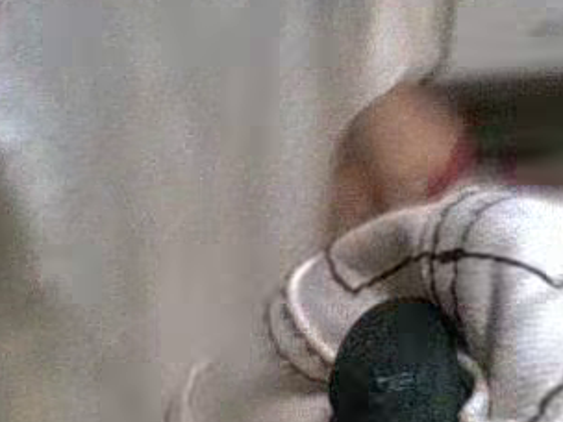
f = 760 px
**Question:** I need to know: is the surface at x=415, y=69 over 80 centimeters from the camera? Write 1 for yes and 0 for no.
**Answer:** 0

**Question:** In this picture, how far from the camera is the surface at x=104, y=13?
**Answer:** 53.0 centimeters.

**Question:** Pick the nearer of the surface at x=6, y=161 and the surface at x=537, y=365.
**Answer:** The surface at x=537, y=365.

**Question:** In this picture, how far from the camera is the surface at x=358, y=102?
**Answer:** 44.3 centimeters.

**Question:** I'd like to know the distance between the surface at x=104, y=13 and the surface at x=391, y=110.
**Answer:** 21.4 centimeters.

**Question:** Looking at this photo, what's the depth of the surface at x=391, y=110?
**Answer:** 43.4 centimeters.

**Question:** Guess how far the surface at x=8, y=10 is from the lens.
**Answer:** 56.3 centimeters.

